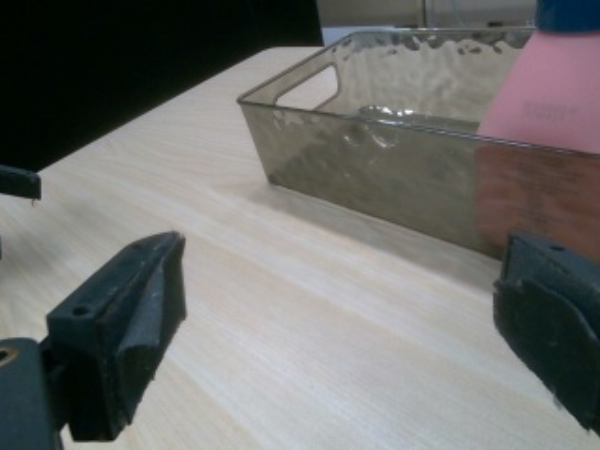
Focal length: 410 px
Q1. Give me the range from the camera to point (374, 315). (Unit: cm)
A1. 22.1 centimeters

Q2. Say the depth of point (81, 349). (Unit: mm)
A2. 63 millimeters

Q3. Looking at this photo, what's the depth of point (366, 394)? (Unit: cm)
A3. 18.8 centimeters

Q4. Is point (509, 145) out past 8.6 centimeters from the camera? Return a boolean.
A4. True

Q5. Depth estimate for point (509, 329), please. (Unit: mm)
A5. 90 millimeters

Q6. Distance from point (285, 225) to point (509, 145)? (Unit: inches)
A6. 6.5 inches

